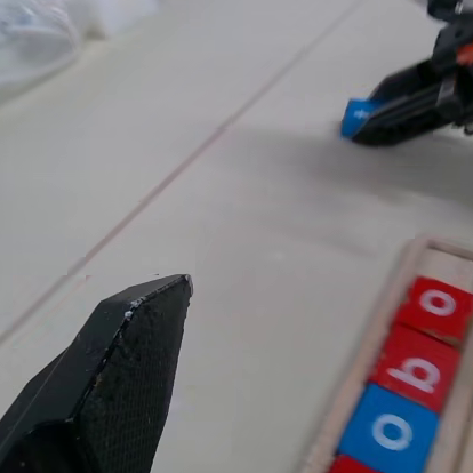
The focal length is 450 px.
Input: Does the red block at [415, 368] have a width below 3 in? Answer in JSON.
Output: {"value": true}
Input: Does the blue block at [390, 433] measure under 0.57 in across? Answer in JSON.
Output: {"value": false}
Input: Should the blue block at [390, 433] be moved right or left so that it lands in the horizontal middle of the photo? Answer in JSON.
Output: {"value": "left"}
